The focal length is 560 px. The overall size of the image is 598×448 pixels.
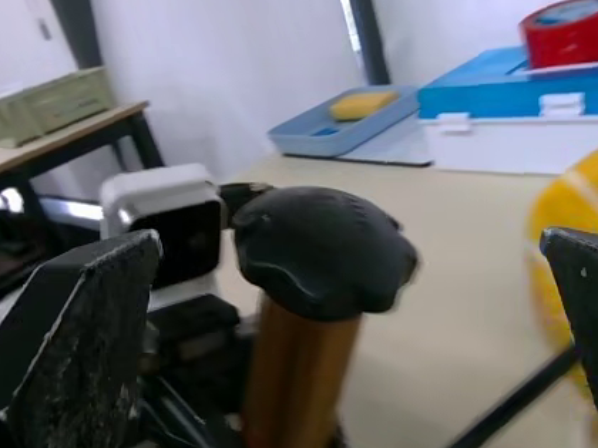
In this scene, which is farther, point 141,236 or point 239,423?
point 239,423

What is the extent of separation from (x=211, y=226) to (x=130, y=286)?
150mm

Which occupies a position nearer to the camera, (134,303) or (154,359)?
(134,303)

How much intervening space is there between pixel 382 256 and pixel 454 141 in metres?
0.510

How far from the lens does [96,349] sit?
7.5 centimetres

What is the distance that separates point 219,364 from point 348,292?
0.112 m

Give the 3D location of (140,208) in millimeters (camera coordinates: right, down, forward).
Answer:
(-63, -6, 223)

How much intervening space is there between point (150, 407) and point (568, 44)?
1.765 feet

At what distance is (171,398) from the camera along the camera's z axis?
206mm

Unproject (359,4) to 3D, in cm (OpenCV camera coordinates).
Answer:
(11.2, -40.6, 102.9)

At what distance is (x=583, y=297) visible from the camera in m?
0.091

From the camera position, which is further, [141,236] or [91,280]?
[141,236]

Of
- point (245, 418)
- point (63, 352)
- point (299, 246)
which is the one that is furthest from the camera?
point (245, 418)

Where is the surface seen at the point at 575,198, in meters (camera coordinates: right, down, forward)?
(0.133, -0.012, 0.270)

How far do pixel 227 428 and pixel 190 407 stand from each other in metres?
0.017

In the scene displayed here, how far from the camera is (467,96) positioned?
0.589 m

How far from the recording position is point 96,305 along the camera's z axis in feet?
0.248

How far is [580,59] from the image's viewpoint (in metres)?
0.558

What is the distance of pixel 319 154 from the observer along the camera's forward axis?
0.803 metres

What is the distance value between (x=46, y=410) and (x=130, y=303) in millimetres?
28

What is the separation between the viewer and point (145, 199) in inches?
8.89

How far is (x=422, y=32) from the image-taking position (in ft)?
3.231

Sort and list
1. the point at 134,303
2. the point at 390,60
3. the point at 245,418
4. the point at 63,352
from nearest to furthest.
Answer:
the point at 63,352
the point at 134,303
the point at 245,418
the point at 390,60
